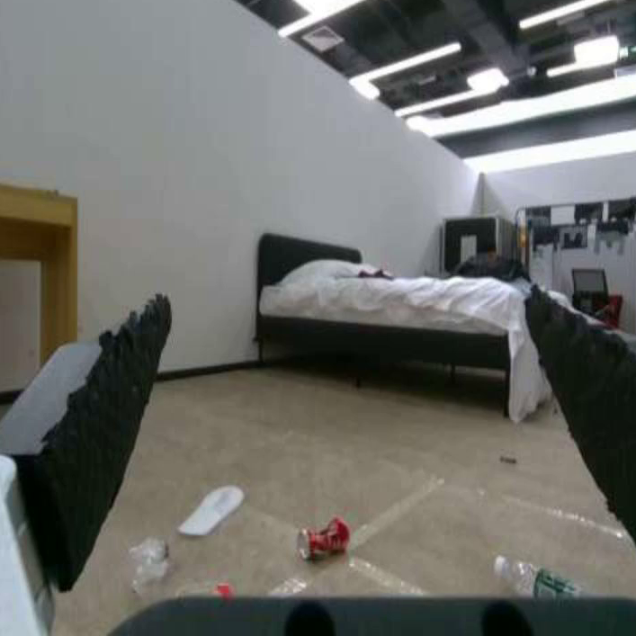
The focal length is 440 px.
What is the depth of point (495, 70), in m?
7.803
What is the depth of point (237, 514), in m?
1.212
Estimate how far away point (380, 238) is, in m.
4.881
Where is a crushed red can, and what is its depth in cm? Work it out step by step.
Location: (324, 538)
Edges: (297, 545), (350, 533)
Apparent span = √((350 - 297)² + (545 - 533)²) = 54 px
Real span ≈ 13.1 cm
Depth = focal length · real span / apparent span = 440 · 13.1 / 54 = 106.7 cm
